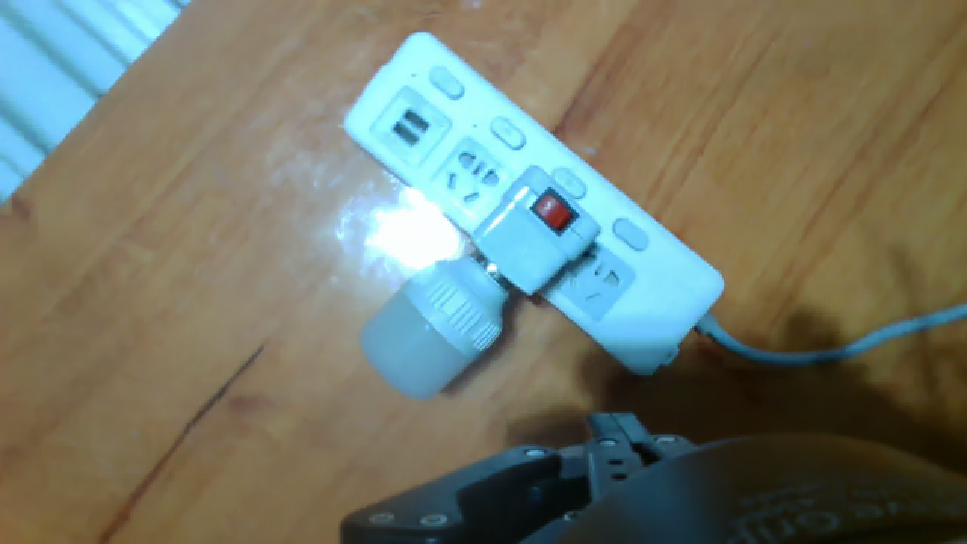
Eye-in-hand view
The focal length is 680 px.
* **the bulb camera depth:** 29.8 cm
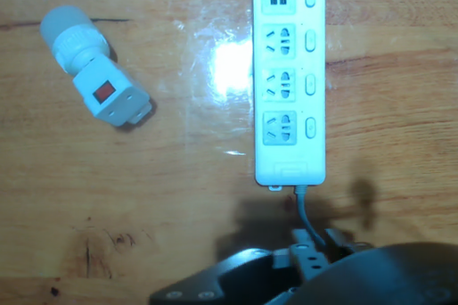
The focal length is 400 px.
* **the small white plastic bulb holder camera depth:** 34.7 cm
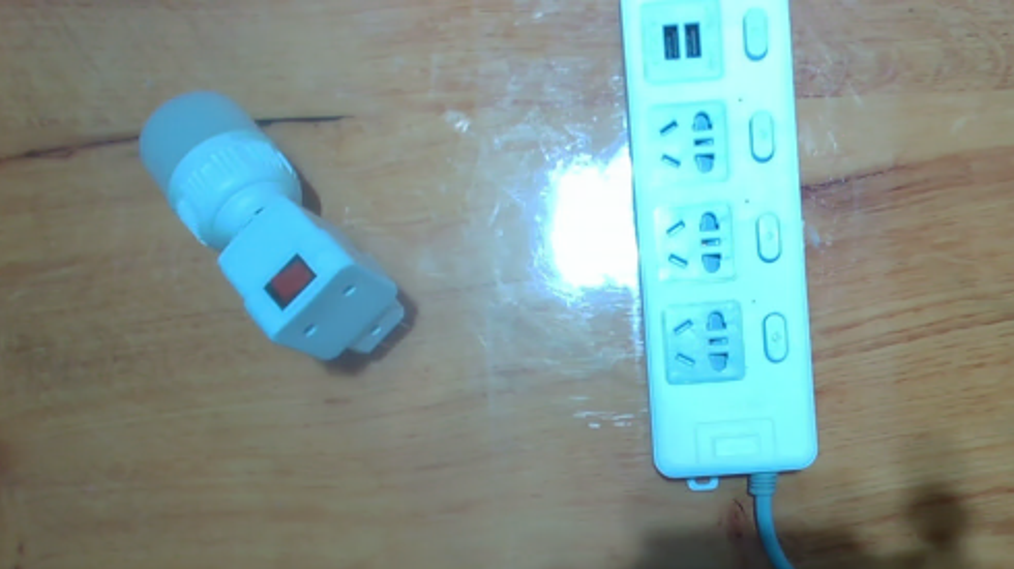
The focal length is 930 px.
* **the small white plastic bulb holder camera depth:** 34.7 cm
